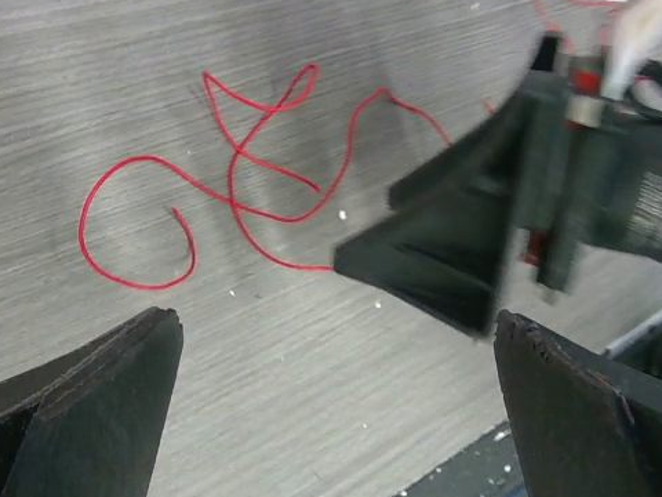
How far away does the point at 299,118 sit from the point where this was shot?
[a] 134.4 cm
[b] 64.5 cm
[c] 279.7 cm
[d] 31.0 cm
d
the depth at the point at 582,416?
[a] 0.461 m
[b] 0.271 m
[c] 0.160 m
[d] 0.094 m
d
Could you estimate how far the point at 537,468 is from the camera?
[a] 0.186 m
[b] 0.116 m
b
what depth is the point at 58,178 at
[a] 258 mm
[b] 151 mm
a
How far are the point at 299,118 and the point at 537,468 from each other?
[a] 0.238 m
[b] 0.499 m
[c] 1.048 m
a
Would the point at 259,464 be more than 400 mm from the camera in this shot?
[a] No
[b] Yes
a
